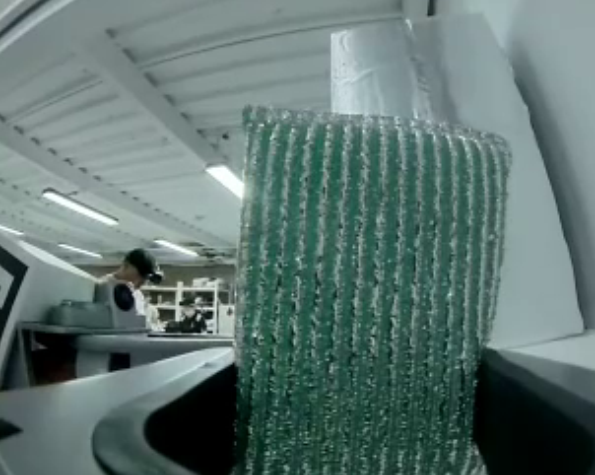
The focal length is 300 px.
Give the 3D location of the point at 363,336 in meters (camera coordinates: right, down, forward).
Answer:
(0.021, 0.033, 0.095)

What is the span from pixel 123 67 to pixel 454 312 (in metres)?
2.291

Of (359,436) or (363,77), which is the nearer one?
(359,436)

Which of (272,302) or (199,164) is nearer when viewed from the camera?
(272,302)

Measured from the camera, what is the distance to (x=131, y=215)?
154.47 inches

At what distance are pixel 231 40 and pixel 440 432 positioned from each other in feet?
6.633

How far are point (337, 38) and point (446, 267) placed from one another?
659 millimetres

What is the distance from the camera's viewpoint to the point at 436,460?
9.1cm

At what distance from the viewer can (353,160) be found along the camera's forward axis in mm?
93

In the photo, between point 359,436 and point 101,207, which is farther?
point 101,207

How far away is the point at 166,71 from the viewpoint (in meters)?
1.842

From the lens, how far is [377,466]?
93 millimetres

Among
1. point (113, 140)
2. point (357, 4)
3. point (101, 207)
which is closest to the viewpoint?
point (357, 4)

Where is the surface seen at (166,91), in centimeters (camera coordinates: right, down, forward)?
(-101.1, -104.9, 203.4)

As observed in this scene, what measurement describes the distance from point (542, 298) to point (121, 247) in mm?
5924

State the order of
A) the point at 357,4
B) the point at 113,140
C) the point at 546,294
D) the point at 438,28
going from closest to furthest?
the point at 546,294, the point at 438,28, the point at 357,4, the point at 113,140

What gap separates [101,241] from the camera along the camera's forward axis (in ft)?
16.459

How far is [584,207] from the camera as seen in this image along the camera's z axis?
12.83 inches

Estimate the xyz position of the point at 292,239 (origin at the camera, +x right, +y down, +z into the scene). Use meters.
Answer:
(-0.002, 0.001, 0.098)

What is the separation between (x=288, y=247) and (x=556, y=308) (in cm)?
42.6

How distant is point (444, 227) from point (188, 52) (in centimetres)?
212.2

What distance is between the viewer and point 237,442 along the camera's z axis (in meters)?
0.101

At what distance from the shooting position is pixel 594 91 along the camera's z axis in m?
0.260
